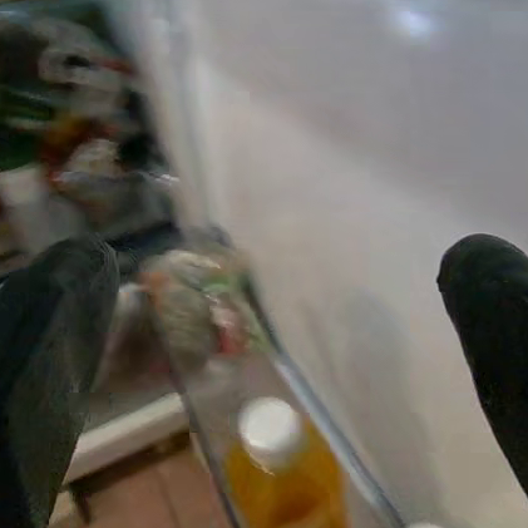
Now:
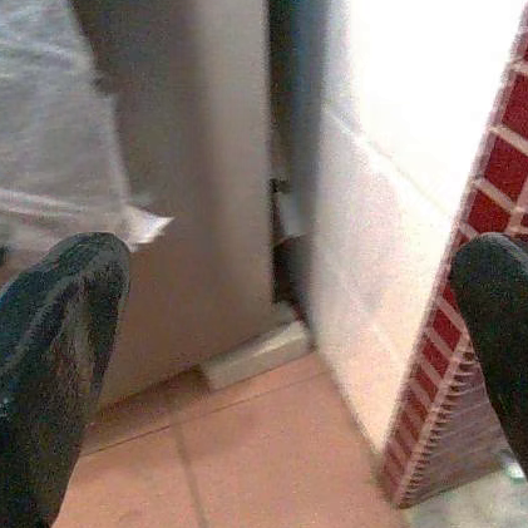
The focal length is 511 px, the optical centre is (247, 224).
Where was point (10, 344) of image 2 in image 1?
on the gripper
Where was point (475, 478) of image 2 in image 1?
out of view
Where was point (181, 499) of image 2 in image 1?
out of view
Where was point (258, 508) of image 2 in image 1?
out of view
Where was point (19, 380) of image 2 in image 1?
on the gripper
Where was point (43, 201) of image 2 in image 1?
hidden
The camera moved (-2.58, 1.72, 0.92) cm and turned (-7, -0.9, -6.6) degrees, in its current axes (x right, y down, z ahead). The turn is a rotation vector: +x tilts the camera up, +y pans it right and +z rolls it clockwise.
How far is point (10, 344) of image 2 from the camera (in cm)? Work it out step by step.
Match in image 1: it moves with the camera, so can't triangulate
Depth ~ 6.2 cm
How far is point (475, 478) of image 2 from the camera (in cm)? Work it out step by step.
Match in image 1: out of view, so can't triangulate
Depth ~ 76.5 cm
